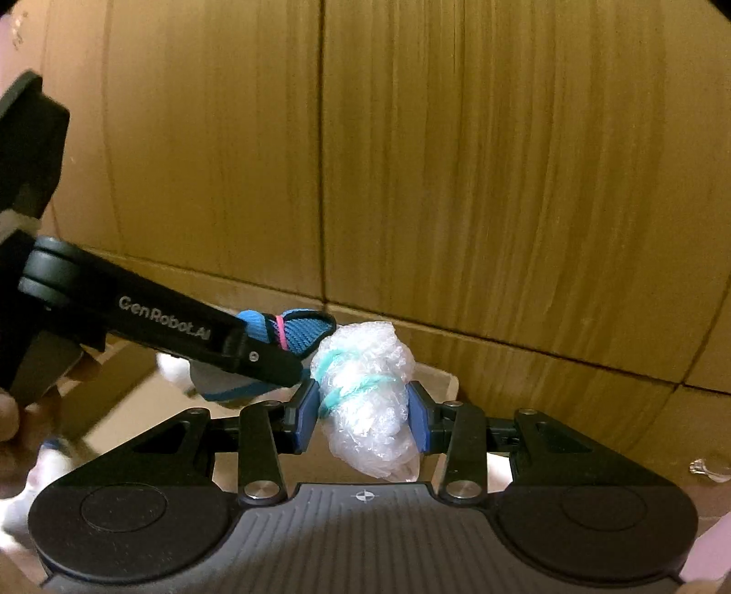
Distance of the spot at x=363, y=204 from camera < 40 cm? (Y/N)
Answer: Y.
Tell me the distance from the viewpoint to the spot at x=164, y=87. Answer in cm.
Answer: About 24.7 cm.
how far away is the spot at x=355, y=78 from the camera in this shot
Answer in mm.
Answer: About 205 mm.
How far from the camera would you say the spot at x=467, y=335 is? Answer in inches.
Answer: About 10.8 in.
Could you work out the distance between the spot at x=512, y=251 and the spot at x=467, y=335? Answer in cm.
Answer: About 8.2 cm.
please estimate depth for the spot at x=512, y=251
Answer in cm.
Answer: About 22.6 cm.
